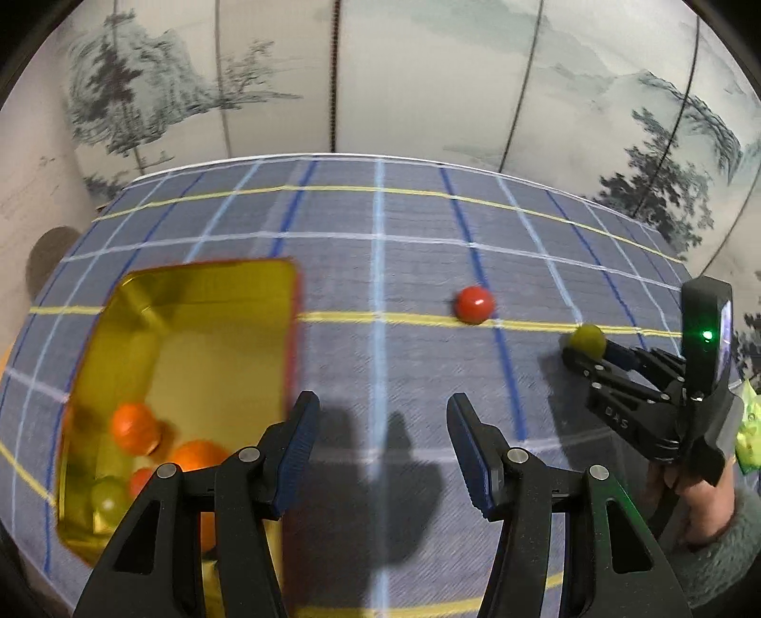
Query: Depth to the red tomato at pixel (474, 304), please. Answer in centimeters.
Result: 22.3
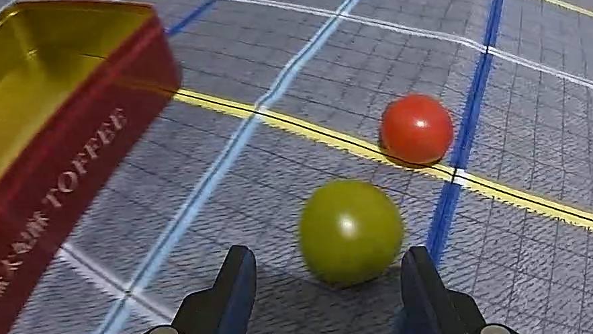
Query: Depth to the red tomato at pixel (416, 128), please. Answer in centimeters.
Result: 17.0
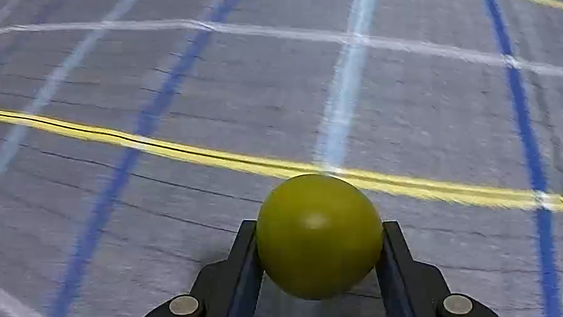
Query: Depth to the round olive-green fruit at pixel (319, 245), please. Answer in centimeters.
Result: 9.7
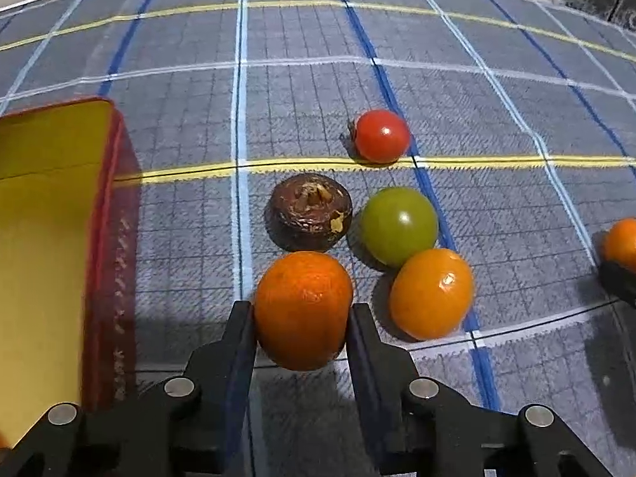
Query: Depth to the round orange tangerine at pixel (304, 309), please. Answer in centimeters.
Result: 10.7
